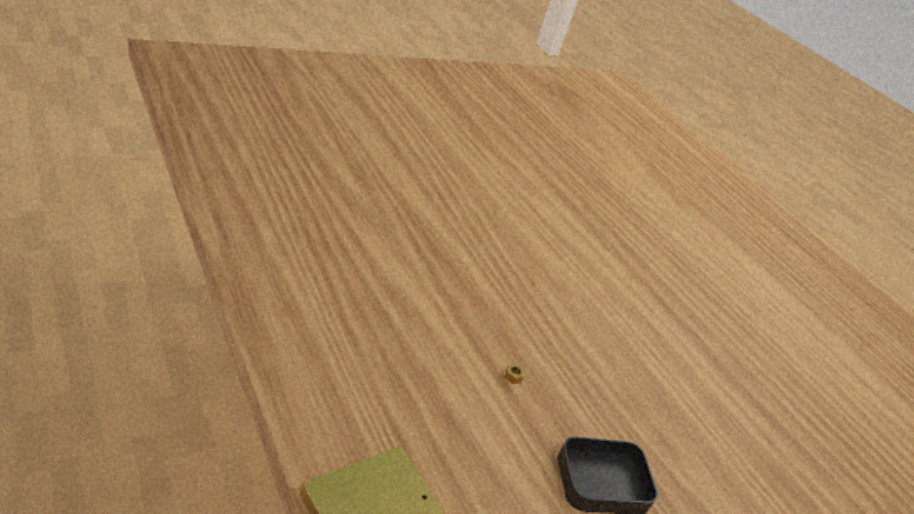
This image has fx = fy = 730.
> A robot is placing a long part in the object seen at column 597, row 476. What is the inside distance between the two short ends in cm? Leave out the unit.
8.5
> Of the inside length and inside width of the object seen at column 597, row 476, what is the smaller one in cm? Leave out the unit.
6.8
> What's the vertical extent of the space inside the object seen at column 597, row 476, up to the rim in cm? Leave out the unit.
1.8
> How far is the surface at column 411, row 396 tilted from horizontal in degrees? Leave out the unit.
0
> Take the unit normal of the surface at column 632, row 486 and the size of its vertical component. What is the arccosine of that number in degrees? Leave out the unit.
1
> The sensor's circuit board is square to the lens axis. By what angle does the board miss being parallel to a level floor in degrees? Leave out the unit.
54
